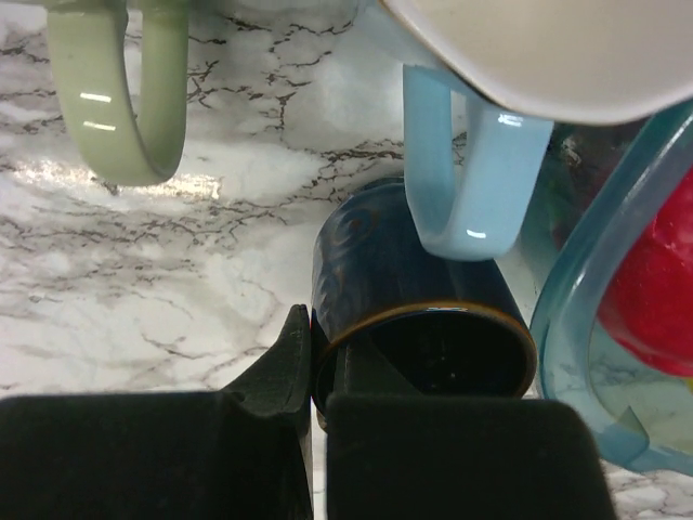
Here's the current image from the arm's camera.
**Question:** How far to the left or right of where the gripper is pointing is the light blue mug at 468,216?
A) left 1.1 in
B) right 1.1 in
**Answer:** B)

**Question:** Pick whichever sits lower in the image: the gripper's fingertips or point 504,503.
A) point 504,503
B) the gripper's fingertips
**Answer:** A)

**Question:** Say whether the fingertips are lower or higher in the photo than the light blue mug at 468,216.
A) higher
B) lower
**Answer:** B)

